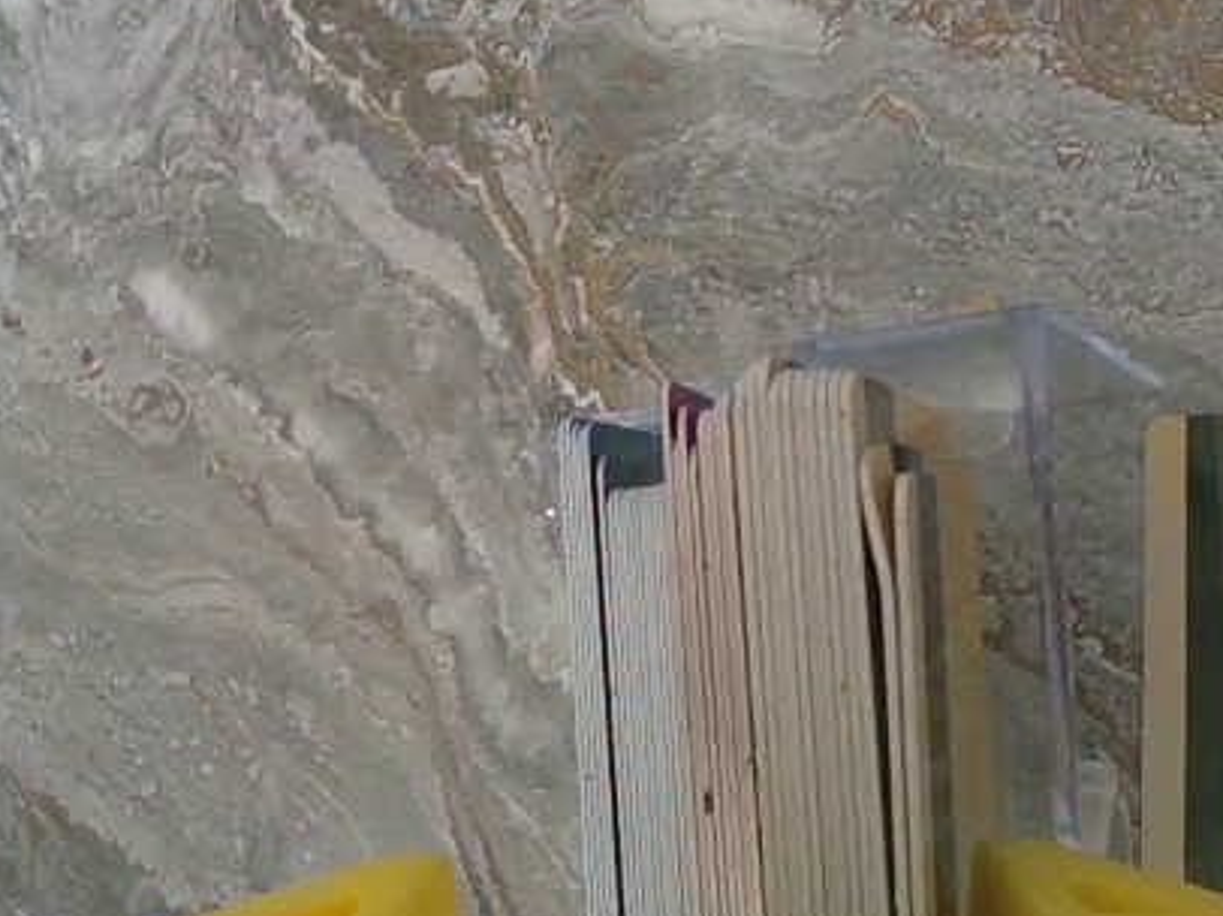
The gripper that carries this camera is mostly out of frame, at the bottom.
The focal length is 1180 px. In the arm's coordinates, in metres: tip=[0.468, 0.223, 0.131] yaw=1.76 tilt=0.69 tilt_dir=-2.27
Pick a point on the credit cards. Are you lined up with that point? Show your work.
Credit cards: pixel (772, 697)
Where the gripper would land if lowered straight down: (713, 901)
Error right in the picture: about 0.007 m
Error up in the picture: about 0.017 m
Picture right, in the arm's axes = (cos(yaw), sin(yaw)) = (cos(1.76), sin(1.76)) = (-0.188, 0.982)
Picture up, in the arm's axes = (-sin(yaw), cos(yaw)) = (-0.982, -0.188)
Move = error right * picture right + error up * picture up = 0.007 * (-0.188, 0.982) + 0.017 * (-0.982, -0.188) = (-0.018, 0.004) m
Target = tip + move = (0.468, 0.223) + (-0.018, 0.004) = (0.450, 0.227) m
Distance to move = sqrt((-0.018)^2 + 0.004^2) = 0.018 m
Lined up (within 0.02 m)? 0.018 < 0.02, so yes
